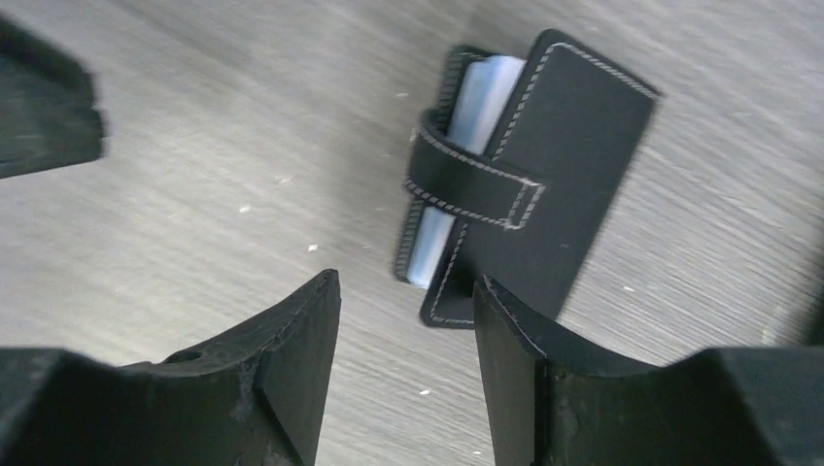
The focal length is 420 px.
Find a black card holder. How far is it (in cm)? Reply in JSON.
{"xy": [528, 193], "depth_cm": 14.8}
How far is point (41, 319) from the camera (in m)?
0.206
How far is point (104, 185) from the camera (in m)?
0.185
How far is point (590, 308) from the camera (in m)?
0.201
